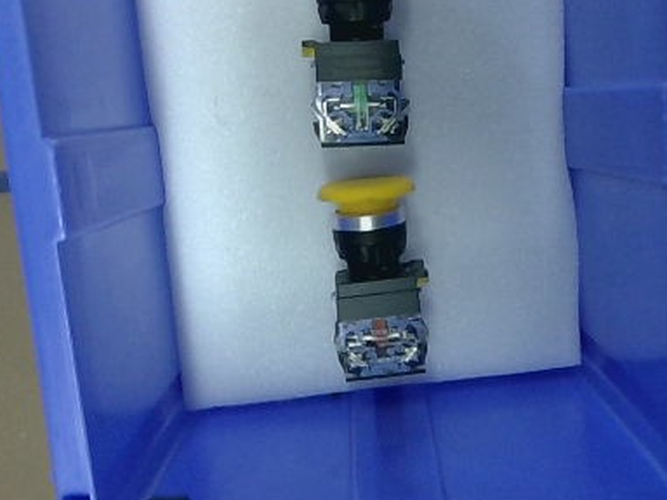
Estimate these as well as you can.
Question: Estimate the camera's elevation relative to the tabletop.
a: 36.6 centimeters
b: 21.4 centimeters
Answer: a

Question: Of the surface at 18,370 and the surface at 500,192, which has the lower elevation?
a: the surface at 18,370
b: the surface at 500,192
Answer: a

